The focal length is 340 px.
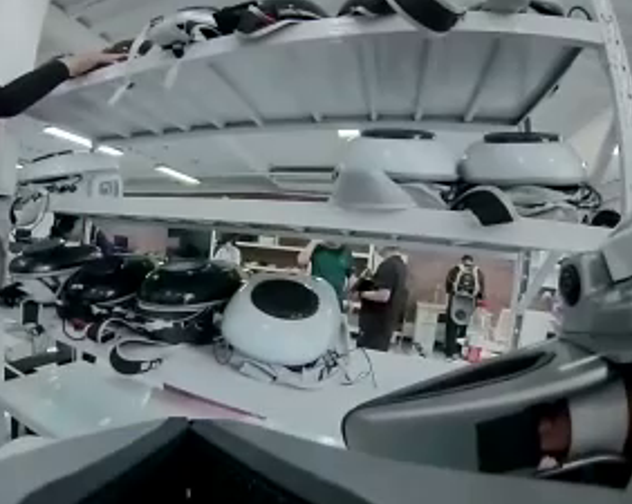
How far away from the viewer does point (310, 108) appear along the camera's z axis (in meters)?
1.19

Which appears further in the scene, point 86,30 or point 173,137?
point 86,30

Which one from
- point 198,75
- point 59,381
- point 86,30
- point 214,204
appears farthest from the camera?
point 86,30

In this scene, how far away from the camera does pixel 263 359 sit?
75.5 cm

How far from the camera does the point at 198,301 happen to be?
3.091 feet

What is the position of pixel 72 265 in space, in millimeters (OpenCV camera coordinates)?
(-904, 51, 1051)

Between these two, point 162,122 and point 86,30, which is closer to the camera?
point 162,122

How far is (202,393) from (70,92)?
1.04 metres

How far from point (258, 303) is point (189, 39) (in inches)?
27.60

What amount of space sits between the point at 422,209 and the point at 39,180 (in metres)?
1.16

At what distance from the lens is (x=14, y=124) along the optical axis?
3.184ft

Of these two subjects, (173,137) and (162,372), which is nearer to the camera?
(162,372)

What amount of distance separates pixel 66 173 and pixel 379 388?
120.6 centimetres

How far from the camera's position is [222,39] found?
2.445 ft

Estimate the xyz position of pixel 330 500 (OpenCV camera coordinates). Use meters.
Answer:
(0.007, 0.051, 0.064)

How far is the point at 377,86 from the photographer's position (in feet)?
3.27

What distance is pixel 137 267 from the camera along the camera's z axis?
107.3 centimetres

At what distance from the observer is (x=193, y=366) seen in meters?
0.77

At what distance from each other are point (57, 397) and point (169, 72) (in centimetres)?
131.7

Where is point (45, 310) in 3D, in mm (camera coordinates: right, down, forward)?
(-843, 195, 835)

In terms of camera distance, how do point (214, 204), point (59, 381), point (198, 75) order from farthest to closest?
point (59, 381), point (198, 75), point (214, 204)

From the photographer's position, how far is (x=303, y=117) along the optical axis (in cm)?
128.9

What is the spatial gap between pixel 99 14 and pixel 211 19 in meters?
1.83
